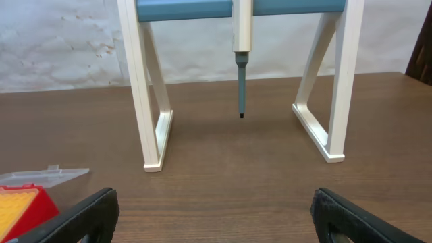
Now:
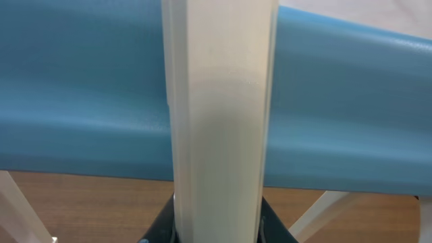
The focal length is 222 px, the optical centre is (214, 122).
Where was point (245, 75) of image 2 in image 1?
out of view
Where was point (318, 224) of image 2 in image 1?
[315, 67]
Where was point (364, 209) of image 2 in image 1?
[374, 89]
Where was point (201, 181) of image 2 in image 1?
out of view
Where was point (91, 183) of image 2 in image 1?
[180, 92]
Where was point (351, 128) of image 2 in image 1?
out of view
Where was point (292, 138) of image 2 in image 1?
out of view
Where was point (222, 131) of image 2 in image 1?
out of view
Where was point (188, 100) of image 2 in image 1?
out of view
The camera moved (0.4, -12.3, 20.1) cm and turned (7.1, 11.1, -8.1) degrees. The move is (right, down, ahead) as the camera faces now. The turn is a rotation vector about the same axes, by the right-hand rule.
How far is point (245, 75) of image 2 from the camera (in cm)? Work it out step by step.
Match in image 1: out of view, so can't triangulate
Depth ≈ 5.1 cm
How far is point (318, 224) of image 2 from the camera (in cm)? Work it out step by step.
Match in image 1: (315, 67)
Lens distortion: small
Corrected for the turn = (315, 67) rotated by (-7.1, -11.1, 8.1) degrees = (270, 109)
Shift in y = 109 - 224 = -115 px
Pixels from centre = 109 - 122 = -13 px
Depth = (focal length · move down - pixels from centre · move ahead) / shift = (222 · (-12.3) - (-13) · 20.1) / (-115) = (-2730.6 - (-261.3)) / (-115) = -2469.3 / (-115) = 21.5 cm
